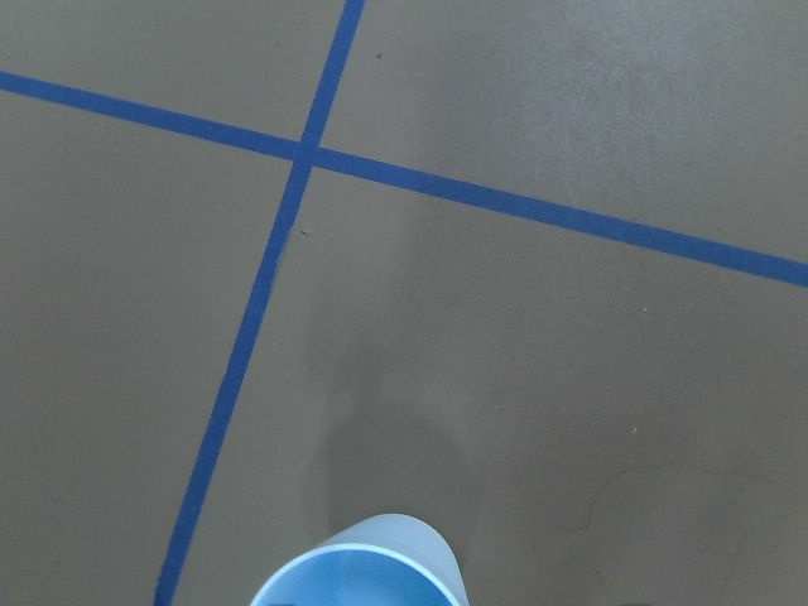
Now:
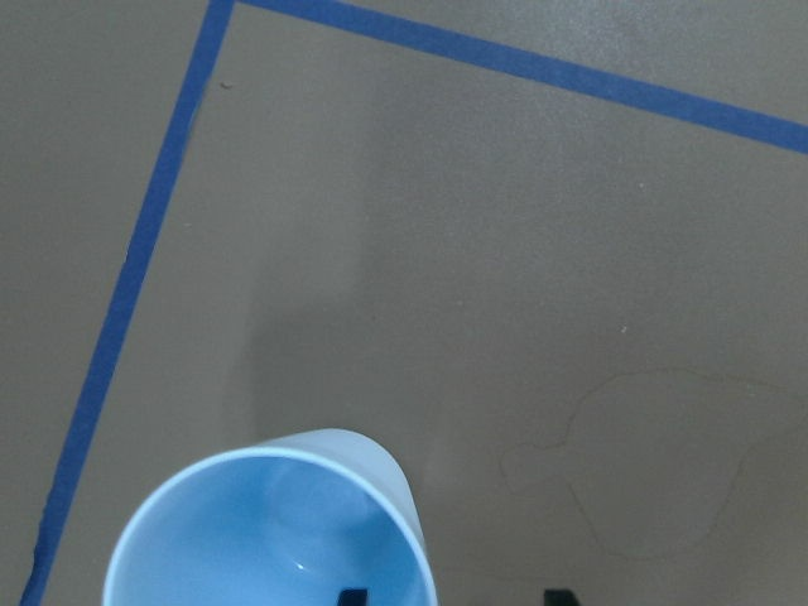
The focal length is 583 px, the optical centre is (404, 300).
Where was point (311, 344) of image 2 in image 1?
[374, 441]
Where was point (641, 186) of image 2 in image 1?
[645, 310]
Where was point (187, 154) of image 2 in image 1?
[275, 287]
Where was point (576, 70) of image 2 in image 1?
[587, 215]
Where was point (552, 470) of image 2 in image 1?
[577, 549]
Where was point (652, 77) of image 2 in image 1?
[650, 220]
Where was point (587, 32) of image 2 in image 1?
[595, 185]
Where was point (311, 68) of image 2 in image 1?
[372, 218]
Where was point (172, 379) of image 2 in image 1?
[262, 470]
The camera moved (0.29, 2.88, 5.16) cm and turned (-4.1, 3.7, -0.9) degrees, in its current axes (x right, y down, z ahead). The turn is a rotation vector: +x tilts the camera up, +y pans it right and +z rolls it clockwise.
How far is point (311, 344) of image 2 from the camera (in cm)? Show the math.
Match in image 1: (374, 441)
Lens distortion: small
Without the rotation = (374, 441) rotated by (4.1, -3.7, 0.9) degrees = (335, 397)
Disparity in y = 397 - 344 = 53 px
Pixels from centre = 397 - 300 = 97 px
Depth = (focal length * move down - pixels from centre * move ahead) / disparity = (583 * 2.88 - 97 * 5.16) / 53 = (1679.04 - 500.52) / 53 = 1178.52 / 53 = 22.2 cm
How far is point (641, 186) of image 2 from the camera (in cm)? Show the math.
Match in image 1: (645, 310)
Lens distortion: small
Without the rotation = (645, 310) rotated by (4.1, -3.7, 0.9) degrees = (602, 272)
Disparity in y = 272 - 186 = 86 px
Pixels from centre = 272 - 300 = -28 px
Depth = (focal length * move down - pixels from centre * move ahead) / disparity = (583 * 2.88 - (-28) * 5.16) / 86 = (1679.04 - (-144.48)) / 86 = 1823.52 / 86 = 21.2 cm
